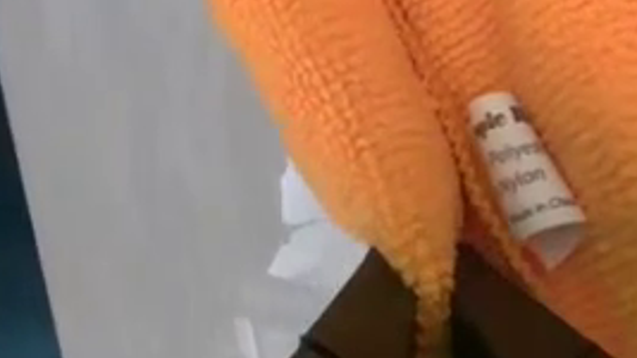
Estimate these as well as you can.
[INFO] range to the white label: 10.3 cm
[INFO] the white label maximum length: 2.5 cm
